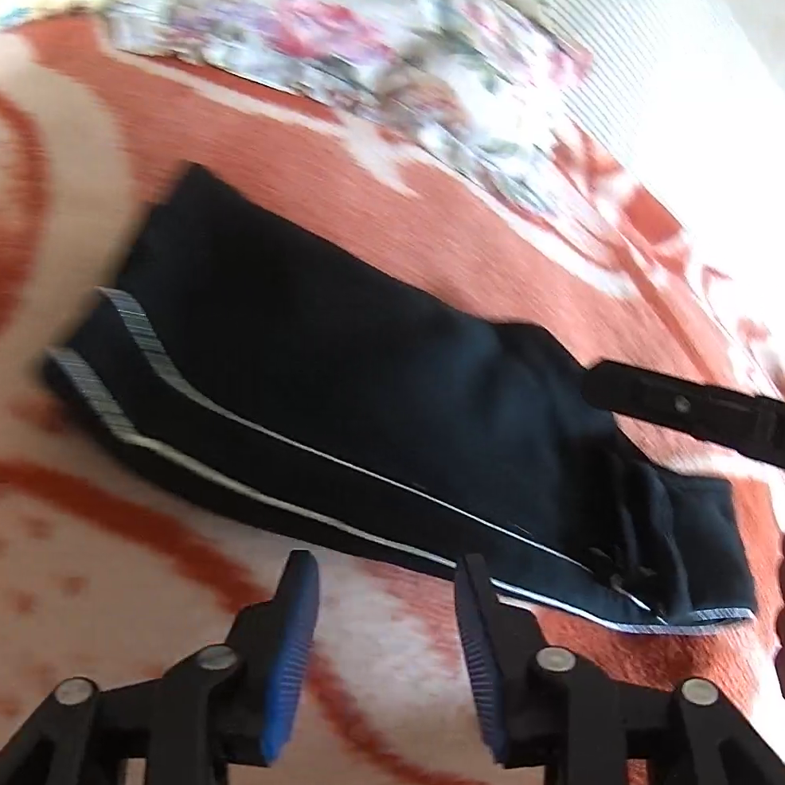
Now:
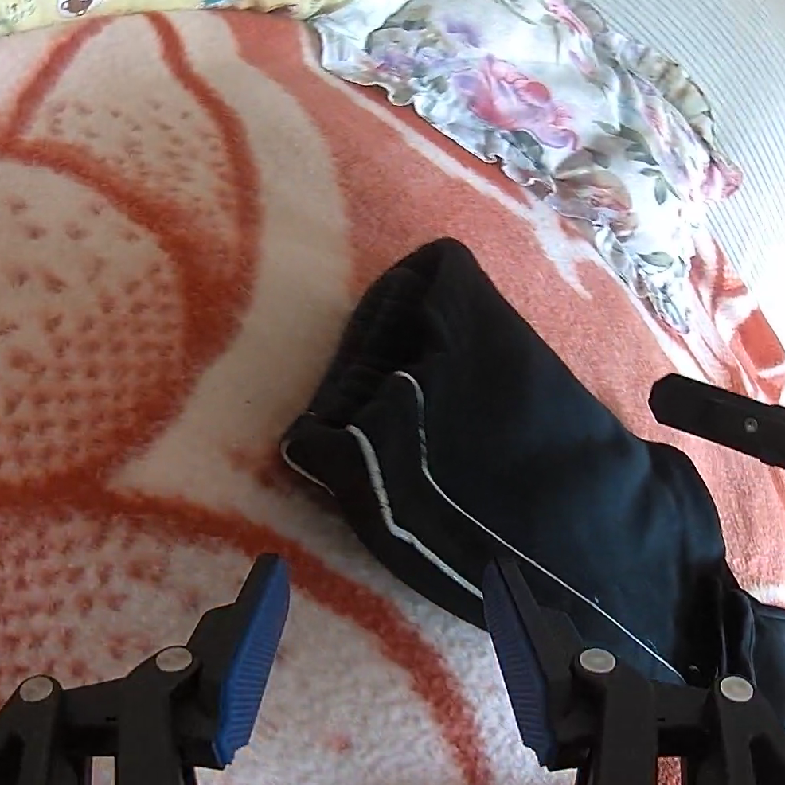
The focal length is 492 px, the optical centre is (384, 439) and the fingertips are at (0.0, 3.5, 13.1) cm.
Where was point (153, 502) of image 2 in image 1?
out of view
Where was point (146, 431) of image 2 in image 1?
out of view
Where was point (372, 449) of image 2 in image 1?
[84, 361]
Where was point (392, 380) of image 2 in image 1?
[95, 297]
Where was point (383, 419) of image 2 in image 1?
[89, 333]
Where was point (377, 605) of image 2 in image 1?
[166, 526]
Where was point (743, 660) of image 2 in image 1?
[659, 535]
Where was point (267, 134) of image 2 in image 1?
[59, 126]
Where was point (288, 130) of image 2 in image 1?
[78, 116]
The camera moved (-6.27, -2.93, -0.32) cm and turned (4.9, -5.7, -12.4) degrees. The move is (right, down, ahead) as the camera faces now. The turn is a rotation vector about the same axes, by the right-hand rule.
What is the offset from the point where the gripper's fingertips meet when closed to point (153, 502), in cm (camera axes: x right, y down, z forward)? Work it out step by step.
In image 1: out of view, so can't triangulate
Estimated depth ~ 13.5 cm
Right of the camera ~ -7.0 cm
Down from the camera ~ 1.9 cm
From the fingertips = (right, down, depth) - fingertips = (-7.0, 1.9, 13.5) - (0.0, 3.5, 13.1) = (-7.0, -1.6, 0.4) cm
Would closing now pinch that exact spot? no
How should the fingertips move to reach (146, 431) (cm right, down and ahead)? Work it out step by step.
In image 1: out of view, so can't triangulate
Estimated depth ~ 14.2 cm
Right of the camera ~ -7.5 cm
Down from the camera ~ -0.3 cm
From the fingertips = (right, down, depth) - fingertips = (-7.5, -0.3, 14.2) - (0.0, 3.5, 13.1) = (-7.5, -3.8, 1.1) cm
Would closing now pinch that exact spot? no
